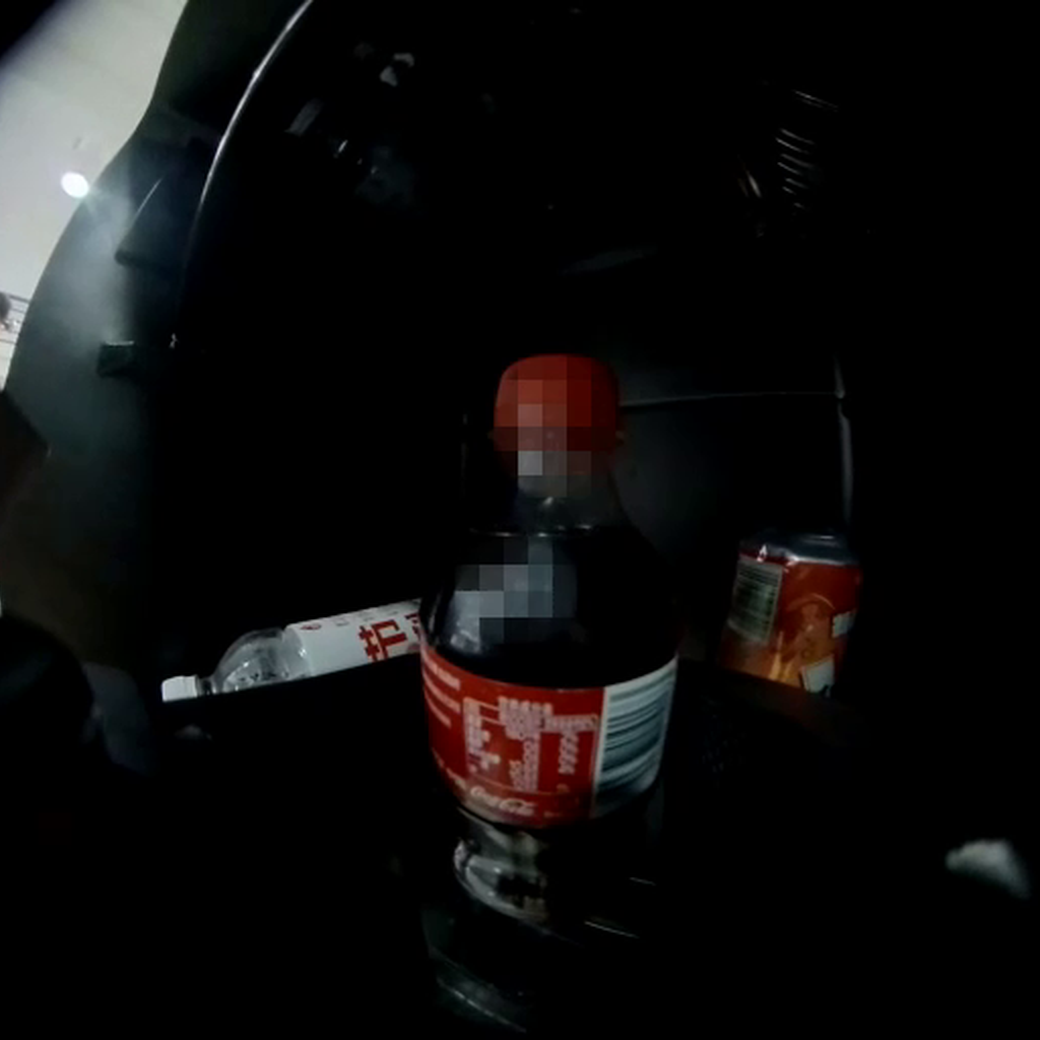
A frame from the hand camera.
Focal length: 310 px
Find the distance between the soda bottle located at x=551, y=636 and the camera.
[A] 0.05 meters
[B] 0.03 meters
[C] 0.09 meters
[D] 0.17 meters
Answer: A
What's the actual width across the red cap?
[A] 0.03 meters
[B] 0.05 meters
Answer: A
Between the red cap located at x=555, y=403 and the soda bottle located at x=551, y=636, what's the distance?
[A] 0.03 meters
[B] 0.02 meters
[C] 0.01 meters
[D] 0.05 meters
Answer: D
